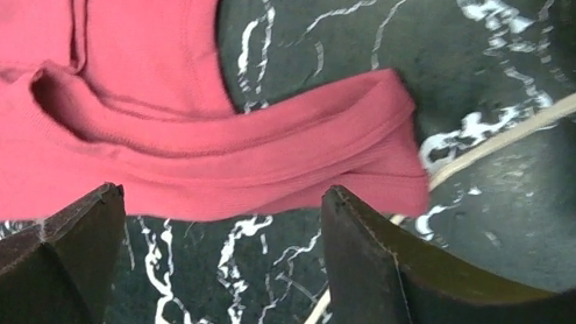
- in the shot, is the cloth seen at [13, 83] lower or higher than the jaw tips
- The cloth seen at [13, 83] is higher in the shot.
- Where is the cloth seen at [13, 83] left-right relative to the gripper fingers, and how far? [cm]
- Around 12.9 centimeters to the left.
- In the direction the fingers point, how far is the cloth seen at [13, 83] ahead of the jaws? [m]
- That'd be 0.136 meters.
